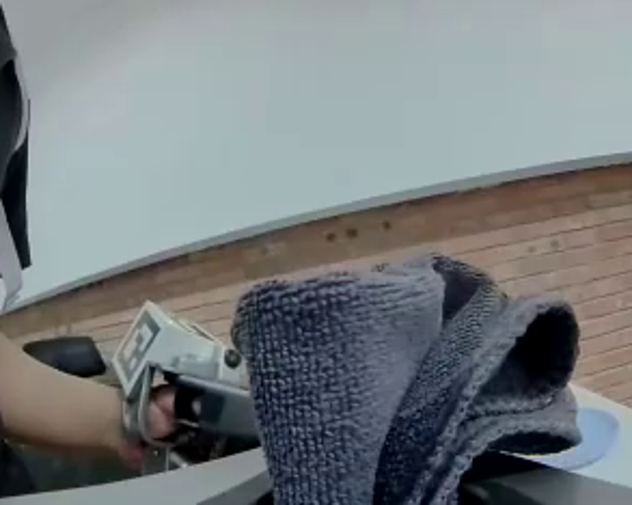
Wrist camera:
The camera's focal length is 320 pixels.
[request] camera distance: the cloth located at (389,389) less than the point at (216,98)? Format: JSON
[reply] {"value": true}
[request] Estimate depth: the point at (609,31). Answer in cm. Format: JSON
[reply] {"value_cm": 82.9}
